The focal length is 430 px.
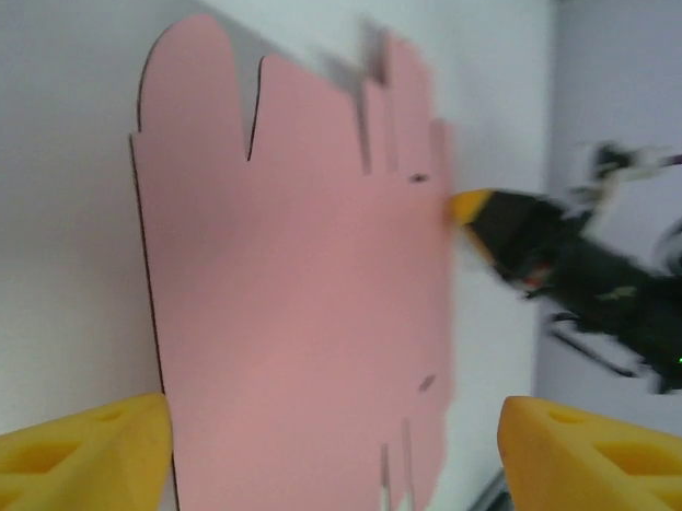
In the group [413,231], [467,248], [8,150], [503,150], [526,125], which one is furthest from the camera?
[526,125]

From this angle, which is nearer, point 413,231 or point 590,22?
point 413,231

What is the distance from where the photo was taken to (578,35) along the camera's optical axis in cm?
68.6

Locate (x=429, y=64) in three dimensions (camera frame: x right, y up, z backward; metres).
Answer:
(0.073, 0.158, -0.354)

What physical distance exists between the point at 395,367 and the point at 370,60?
0.214 metres

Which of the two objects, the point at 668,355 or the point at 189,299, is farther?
the point at 668,355

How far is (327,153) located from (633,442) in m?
0.204

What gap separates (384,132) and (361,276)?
0.101 meters

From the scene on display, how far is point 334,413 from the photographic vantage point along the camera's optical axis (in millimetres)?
256

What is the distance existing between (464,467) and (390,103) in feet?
1.218

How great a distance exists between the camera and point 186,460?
6.79 inches

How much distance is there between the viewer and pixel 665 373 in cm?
28.3

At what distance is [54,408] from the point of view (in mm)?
133

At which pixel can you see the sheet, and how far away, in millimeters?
(296,312), 227 millimeters

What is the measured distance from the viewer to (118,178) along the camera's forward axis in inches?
5.99

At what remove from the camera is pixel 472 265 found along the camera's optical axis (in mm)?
441

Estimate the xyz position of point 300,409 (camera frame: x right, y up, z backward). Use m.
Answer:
(-0.022, -0.083, -0.231)

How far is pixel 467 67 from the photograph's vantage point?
1.395 ft
